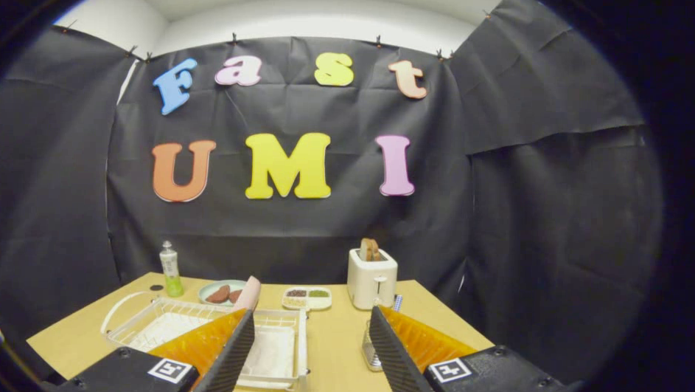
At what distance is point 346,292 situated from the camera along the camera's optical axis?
0.756m

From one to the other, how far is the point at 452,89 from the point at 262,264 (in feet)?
4.427

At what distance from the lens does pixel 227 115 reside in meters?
0.869

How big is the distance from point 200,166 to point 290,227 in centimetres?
48.2

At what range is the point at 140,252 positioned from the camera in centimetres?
73.9

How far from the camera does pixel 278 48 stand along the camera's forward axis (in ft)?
3.043

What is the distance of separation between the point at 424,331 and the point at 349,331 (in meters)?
0.487

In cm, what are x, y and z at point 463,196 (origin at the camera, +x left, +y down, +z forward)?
(-54.2, -1.2, 101.4)

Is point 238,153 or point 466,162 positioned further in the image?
point 466,162

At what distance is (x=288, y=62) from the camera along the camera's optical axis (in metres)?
0.933

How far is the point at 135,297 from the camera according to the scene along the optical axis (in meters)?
0.442

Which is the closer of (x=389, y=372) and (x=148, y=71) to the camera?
(x=389, y=372)

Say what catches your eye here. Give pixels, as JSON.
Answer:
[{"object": "white wire dish rack", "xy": [278, 323]}]

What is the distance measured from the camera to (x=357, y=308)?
0.629 metres

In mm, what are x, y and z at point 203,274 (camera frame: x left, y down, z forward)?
(602, 373, 811)

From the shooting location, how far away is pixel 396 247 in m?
0.985

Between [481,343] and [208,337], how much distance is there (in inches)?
22.44

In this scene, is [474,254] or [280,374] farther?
[474,254]
